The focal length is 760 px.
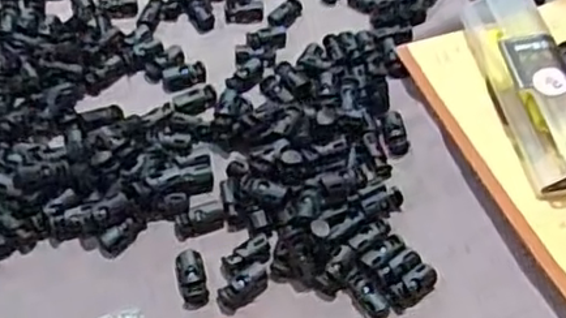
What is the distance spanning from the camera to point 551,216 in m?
0.42

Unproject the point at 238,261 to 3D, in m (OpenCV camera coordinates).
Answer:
(-0.024, 0.054, 0.407)

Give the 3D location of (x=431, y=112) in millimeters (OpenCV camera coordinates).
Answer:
(93, -29, 474)

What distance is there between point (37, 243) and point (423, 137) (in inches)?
9.07

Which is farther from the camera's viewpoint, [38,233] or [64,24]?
[64,24]

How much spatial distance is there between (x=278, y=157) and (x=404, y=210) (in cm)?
8.0

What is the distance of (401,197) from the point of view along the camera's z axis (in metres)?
0.43

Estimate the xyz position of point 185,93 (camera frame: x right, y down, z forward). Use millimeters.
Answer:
(-60, -41, 478)

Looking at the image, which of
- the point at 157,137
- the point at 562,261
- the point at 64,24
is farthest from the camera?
the point at 64,24

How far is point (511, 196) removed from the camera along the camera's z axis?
43.4 centimetres

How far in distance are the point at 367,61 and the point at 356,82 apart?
2.6 cm

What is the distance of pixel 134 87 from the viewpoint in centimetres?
49.6

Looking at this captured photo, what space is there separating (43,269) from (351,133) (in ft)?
0.61

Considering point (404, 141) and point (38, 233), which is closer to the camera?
point (38, 233)

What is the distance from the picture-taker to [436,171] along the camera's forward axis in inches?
17.81

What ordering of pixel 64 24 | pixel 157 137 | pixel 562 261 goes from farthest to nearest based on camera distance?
pixel 64 24
pixel 157 137
pixel 562 261

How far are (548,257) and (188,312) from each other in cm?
19.4

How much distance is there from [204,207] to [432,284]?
133 mm

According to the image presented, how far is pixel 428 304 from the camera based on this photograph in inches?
15.82

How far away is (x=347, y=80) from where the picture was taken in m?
0.48

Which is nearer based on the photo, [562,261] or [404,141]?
[562,261]

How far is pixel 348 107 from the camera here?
1.515ft

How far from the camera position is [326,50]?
0.50m
